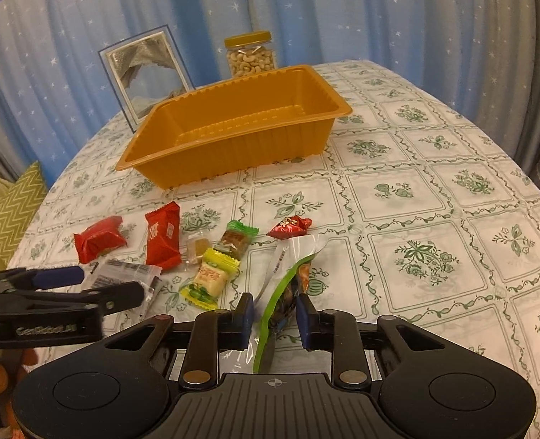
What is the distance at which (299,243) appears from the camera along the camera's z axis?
172mm

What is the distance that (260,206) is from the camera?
0.864 feet

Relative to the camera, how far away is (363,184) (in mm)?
258

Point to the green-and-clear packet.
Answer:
(293, 275)

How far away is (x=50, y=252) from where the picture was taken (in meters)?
0.29

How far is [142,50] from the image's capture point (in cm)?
45.3

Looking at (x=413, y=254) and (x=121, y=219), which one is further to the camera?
(x=121, y=219)

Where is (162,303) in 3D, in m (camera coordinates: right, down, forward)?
(-0.089, 0.068, 0.201)

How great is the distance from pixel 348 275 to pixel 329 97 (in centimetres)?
21.1

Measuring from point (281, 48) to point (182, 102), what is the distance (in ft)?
1.56

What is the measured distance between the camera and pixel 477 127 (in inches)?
12.12

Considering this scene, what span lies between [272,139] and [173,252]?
0.15 meters

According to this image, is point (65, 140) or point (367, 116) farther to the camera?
point (65, 140)

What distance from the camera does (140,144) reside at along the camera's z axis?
321 millimetres

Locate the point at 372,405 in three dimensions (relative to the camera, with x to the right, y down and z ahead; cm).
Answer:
(2.2, 3.9, 4.3)

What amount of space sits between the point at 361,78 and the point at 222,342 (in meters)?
0.60

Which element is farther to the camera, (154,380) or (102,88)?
(102,88)

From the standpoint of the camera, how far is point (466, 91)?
760 millimetres
